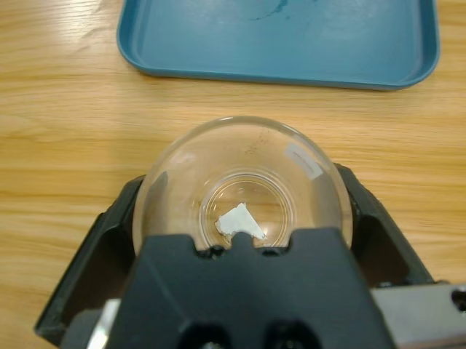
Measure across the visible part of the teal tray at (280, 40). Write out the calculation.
Real size ≈ 23.8 cm
Edges: (118, 45), (439, 45)
Size in pixels = 439 - 118 = 321 px
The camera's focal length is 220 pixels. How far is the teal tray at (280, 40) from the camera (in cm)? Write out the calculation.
Depth = focal length * real size / size in pixels = 220 * 23.8 / 321 = 16.3 cm
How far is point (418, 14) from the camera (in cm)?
16.0
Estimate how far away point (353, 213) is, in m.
0.09
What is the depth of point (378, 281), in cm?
8.0
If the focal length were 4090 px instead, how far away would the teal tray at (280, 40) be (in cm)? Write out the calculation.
Depth = focal length * real size / size in pixels = 4090 * 23.8 / 321 = 303.2 cm
